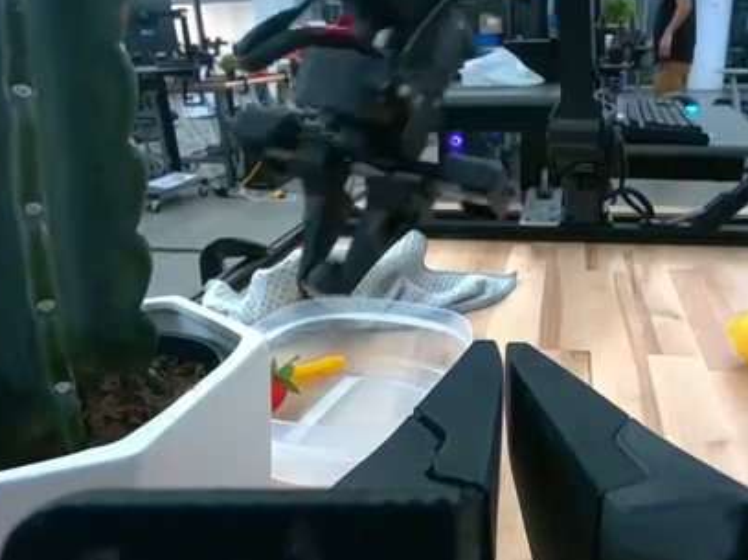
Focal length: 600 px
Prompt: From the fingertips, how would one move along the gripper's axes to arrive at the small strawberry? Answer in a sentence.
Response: The arm brings its fingertips to the small strawberry by translating the gripper 5.4 in to the left, 7.6 in down and 12.1 in forward.

